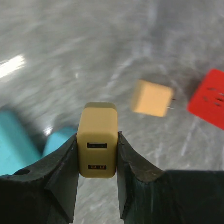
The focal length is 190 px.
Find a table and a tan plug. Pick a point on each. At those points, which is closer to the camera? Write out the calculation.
Table: pixel (67, 48), depth ≈ 23.3 cm
Tan plug: pixel (98, 140), depth ≈ 12.4 cm
Compare the depths: 12.4 < 23.3
Closer to the camera: tan plug
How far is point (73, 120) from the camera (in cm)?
26.6
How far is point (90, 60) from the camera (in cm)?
24.2
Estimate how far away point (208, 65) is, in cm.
27.1
